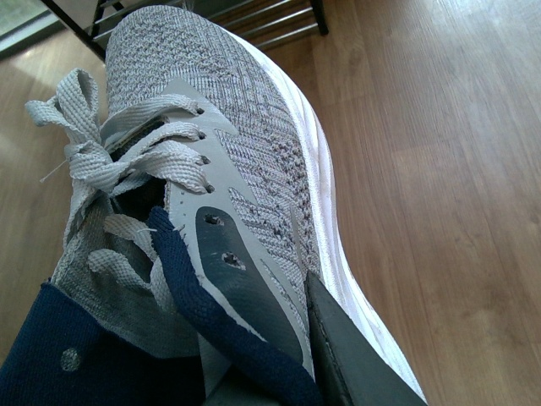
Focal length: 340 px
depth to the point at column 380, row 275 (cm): 54.9
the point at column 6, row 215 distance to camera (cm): 100.5
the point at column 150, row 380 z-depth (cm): 10.8
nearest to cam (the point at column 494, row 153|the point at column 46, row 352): point at column 46, row 352
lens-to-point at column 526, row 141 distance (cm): 54.0
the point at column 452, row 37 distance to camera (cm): 65.6
